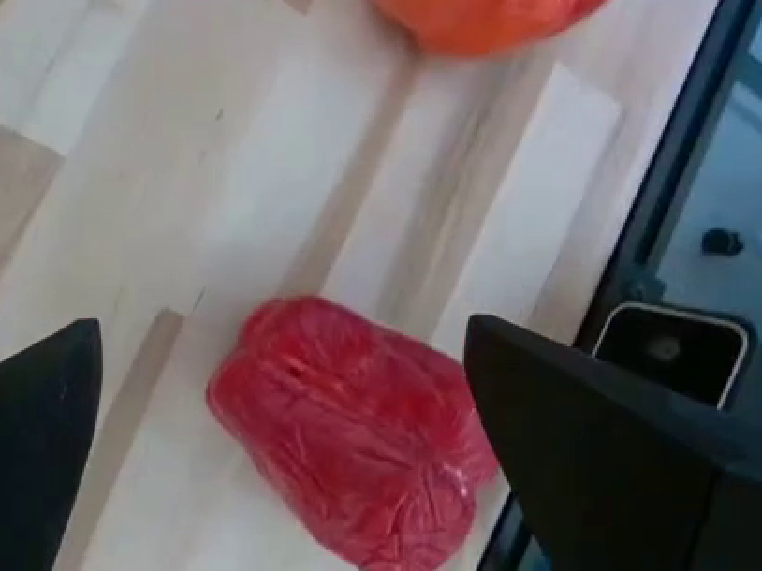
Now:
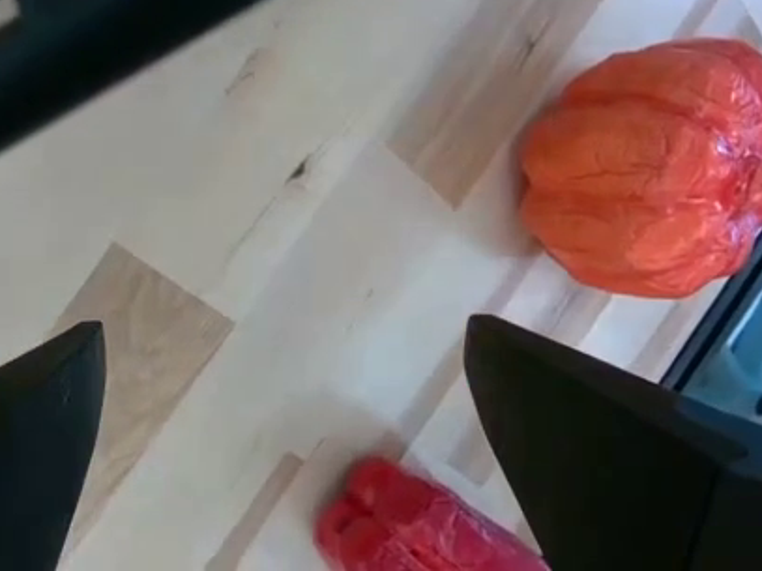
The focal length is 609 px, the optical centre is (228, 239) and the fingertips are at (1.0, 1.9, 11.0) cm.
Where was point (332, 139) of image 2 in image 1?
out of view
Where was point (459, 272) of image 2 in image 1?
[328, 84]
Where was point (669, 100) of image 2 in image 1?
out of view
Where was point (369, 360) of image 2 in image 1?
[238, 189]
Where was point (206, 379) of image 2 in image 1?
[43, 221]
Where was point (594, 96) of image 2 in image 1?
out of view
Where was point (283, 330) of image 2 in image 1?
[124, 162]
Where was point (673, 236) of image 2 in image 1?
out of view
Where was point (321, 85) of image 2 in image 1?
out of view
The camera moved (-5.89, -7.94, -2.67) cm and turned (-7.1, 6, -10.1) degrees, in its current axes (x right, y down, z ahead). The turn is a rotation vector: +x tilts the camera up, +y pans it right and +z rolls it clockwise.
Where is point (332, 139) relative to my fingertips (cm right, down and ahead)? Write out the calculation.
Same point in image 1: out of view, so can't triangulate
Estimated depth: about 18.6 cm
Right of the camera = (x - centre x) * depth / focal length = (332 - 228) * 18.6 / 609 = 3.2 cm
Down from the camera = (y - centre y) * depth / focal length = (139 - 239) * 18.6 / 609 = -3.1 cm
Offset = (right, down, depth) - fingertips = (3.2, -3.1, 18.6) - (1.0, 1.9, 11.0) = (2.2, -5.0, 7.6) cm
Between the fingers? no
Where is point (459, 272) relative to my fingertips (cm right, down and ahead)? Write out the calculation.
Same point in image 1: (328, 84)
Lens distortion: small
Without the rotation = (328, 84) rotated by (7.1, -6, 10.1) degrees = (299, 19)
Shift in y = 19 - 272 = -253 px
Pixels from centre = 19 - 239 = -220 px
Depth = (focal length * move down - pixels from centre * move ahead) / shift = (609 * (-7.94) - (-220) * (-2.67)) / (-253) = (-4835.46 - 587.4) / (-253) = -5422.86 / (-253) = 21.4 cm
Right of the camera = (x - centre x) * depth / focal length = (459 - 228) * 21.4 / 609 = 8.1 cm
Down from the camera = (y - centre y) * depth / focal length = (272 - 239) * 21.4 / 609 = 1.2 cm
Offset = (right, down, depth) - fingertips = (8.1, 1.2, 21.4) - (1.0, 1.9, 11.0) = (7.1, -0.7, 10.4) cm
Between the fingers? no
